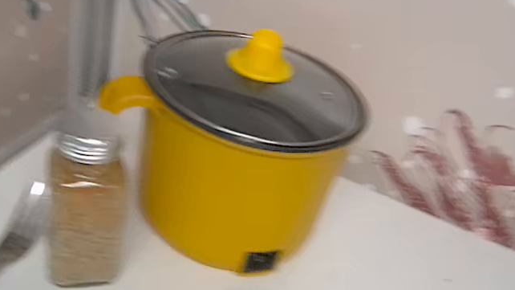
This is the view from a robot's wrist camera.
Operator: Which one is physically more compact, the jar located at (87, 209) or the pot located at (234, 167)?
Robot: The jar.
Operator: Pick the jar located at (87, 209) as your reference: is the pot located at (234, 167) to the left or to the right in the frame?
Robot: Right.
